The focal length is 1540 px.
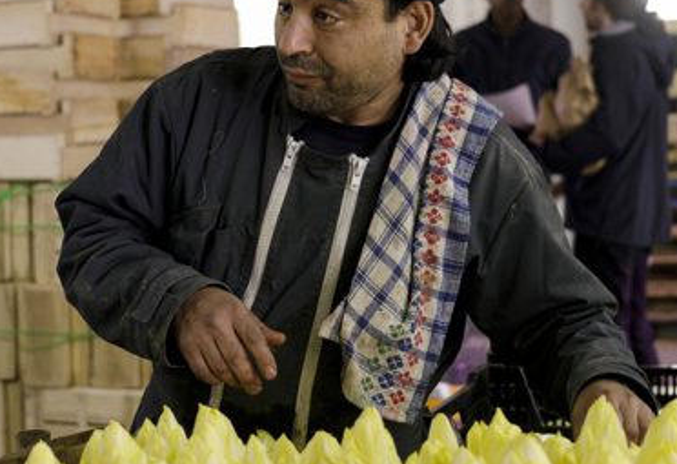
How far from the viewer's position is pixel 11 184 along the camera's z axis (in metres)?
6.27

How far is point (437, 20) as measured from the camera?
2.72 metres

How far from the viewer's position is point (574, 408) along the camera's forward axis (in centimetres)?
240

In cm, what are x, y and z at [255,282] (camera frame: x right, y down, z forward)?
(-14, 9, 262)

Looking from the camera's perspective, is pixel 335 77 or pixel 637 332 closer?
pixel 335 77

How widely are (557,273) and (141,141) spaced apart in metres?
0.76

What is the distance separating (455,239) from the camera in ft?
8.46

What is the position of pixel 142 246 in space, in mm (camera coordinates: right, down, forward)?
(-321, 24, 2534)

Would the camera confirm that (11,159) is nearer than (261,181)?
No

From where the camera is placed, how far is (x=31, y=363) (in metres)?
6.18

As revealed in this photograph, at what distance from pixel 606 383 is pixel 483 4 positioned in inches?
364

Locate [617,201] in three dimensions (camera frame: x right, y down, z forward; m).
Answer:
(1.27, -0.14, 7.00)

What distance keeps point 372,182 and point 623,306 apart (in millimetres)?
4533

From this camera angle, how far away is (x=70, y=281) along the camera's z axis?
2.60 meters

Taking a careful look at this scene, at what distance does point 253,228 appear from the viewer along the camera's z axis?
8.66ft

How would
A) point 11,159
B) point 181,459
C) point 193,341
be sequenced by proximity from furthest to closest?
point 11,159, point 193,341, point 181,459

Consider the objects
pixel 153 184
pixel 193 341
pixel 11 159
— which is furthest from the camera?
pixel 11 159

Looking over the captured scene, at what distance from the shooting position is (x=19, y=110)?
6.24 meters

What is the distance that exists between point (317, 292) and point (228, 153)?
296mm

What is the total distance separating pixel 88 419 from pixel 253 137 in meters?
3.65

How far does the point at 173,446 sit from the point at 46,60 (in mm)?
4535

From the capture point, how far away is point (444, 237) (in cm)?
256

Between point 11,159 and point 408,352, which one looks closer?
point 408,352
